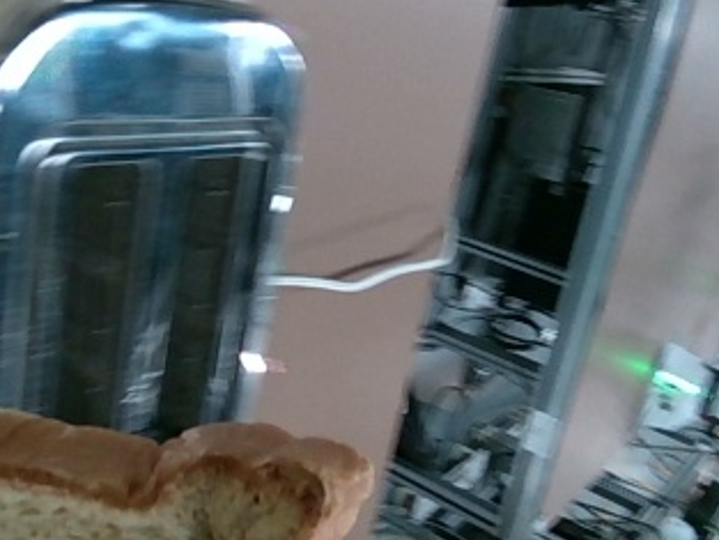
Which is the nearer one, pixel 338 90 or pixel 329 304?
pixel 338 90

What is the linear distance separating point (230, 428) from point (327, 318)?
0.62 meters

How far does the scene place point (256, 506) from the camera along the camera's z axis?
0.14 meters

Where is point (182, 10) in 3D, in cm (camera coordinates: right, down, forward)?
(-5.8, -8.4, 28.6)

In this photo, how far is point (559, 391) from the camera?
1.44 meters

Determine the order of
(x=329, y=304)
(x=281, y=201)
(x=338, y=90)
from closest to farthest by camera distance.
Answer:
(x=281, y=201)
(x=338, y=90)
(x=329, y=304)

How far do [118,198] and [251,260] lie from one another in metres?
0.09

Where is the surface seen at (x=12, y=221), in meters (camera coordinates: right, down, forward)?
(-0.103, -0.014, 0.259)

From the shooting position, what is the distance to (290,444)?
0.497 feet

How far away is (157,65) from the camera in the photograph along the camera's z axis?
28.2cm

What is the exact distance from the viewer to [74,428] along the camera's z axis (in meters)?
0.17

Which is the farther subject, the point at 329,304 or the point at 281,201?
the point at 329,304

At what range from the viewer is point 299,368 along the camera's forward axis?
768 mm

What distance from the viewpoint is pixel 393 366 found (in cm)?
91.4

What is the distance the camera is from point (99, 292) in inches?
11.94

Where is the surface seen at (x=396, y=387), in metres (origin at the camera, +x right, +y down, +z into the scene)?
(0.037, 0.123, 0.934)

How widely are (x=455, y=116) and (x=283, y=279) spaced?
0.26m

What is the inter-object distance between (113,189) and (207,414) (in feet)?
0.43

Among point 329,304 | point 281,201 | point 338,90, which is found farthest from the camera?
point 329,304

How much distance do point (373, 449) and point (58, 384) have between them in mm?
669

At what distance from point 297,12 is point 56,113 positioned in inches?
14.89

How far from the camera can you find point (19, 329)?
27.4 cm
